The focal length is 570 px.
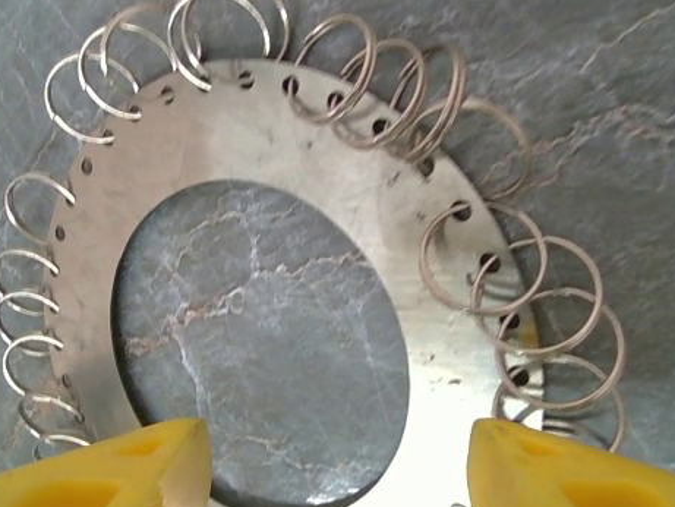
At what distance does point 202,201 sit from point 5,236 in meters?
0.081

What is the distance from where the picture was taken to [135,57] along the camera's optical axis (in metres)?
0.144

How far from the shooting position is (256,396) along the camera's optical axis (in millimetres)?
146

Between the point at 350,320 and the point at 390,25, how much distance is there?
0.209 feet

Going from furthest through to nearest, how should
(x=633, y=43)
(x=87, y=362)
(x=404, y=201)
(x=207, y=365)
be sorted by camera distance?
(x=87, y=362), (x=207, y=365), (x=404, y=201), (x=633, y=43)

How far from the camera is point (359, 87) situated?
11.6cm

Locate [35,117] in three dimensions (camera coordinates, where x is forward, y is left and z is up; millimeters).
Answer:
(164, 88, 39)

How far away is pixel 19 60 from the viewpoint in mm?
162

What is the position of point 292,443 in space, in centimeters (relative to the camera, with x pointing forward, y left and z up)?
(14.4, 1.1, -4.7)

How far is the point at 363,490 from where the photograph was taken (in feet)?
0.450

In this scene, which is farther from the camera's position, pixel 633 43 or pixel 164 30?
pixel 164 30

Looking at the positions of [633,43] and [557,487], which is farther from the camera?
[633,43]

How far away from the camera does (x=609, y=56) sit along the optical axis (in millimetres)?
98

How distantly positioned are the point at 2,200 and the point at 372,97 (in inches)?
5.04

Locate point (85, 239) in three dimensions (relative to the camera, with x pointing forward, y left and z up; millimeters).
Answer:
(163, 72, 4)

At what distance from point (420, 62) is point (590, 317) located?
59 mm

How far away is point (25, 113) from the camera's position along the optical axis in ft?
0.542

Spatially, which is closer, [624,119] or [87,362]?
[624,119]

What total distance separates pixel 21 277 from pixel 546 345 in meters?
0.156

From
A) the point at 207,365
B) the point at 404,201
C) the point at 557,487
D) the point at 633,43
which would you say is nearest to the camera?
the point at 557,487

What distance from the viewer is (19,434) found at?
195 mm

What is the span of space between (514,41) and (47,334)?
0.515 feet

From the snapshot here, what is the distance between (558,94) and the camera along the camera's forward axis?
0.102 meters
